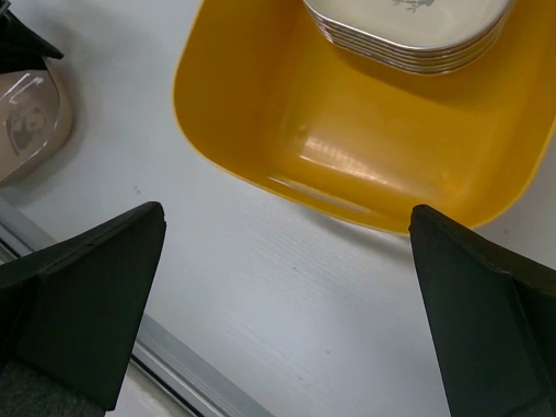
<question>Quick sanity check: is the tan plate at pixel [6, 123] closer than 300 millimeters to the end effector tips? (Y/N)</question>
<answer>N</answer>
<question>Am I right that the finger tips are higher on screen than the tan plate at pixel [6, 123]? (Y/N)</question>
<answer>N</answer>
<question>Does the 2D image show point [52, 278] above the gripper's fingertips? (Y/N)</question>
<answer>N</answer>
